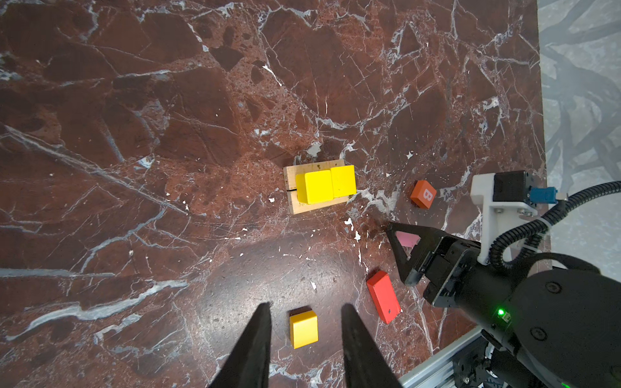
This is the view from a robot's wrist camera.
Within the frame, could more equal-width items be lined up side by side to the right of the orange cube at pixel [423, 194] than to its left?

no

If the robot clears objects from right to left in the image, which does it pick first, the orange cube at pixel [423, 194] or the yellow-orange cube at pixel [302, 322]?

the orange cube

If the photo is trimmed a little at a time from the bottom, which of the orange cube at pixel [423, 194] or the yellow-orange cube at pixel [302, 322] gets cut off first?

the yellow-orange cube

